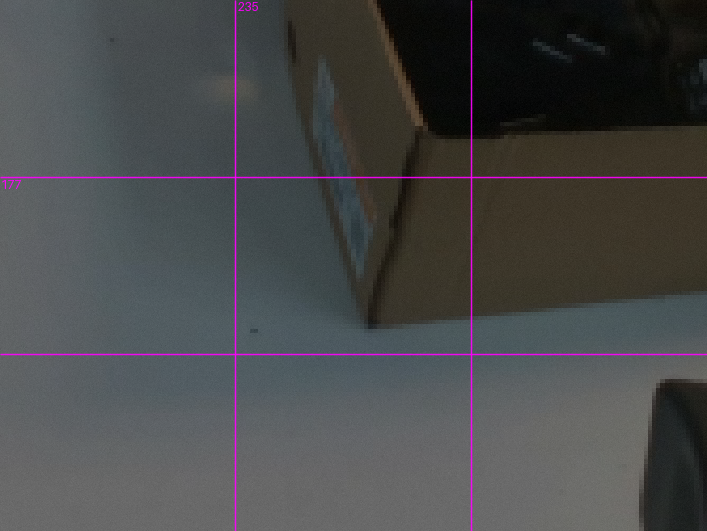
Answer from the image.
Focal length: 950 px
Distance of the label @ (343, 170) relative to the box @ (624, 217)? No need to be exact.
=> Around 13 centimetres.
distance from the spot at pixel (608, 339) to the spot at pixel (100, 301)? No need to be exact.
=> They're about 24 centimetres apart.
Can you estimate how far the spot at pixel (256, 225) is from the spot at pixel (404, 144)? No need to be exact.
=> About 14 centimetres.
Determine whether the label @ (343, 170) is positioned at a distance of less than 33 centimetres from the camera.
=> No.
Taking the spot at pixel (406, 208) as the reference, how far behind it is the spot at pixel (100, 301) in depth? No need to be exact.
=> The spot at pixel (100, 301) is 6 centimetres farther back.
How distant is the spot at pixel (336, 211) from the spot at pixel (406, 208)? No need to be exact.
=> Estimated: 9 centimetres.
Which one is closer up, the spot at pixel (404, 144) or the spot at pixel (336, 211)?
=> The spot at pixel (404, 144) is closer.
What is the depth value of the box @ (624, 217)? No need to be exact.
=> The depth is 42 centimetres.
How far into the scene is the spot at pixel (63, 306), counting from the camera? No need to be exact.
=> Estimated at 44 centimetres.
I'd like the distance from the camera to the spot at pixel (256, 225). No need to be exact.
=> 48 centimetres, roughly.
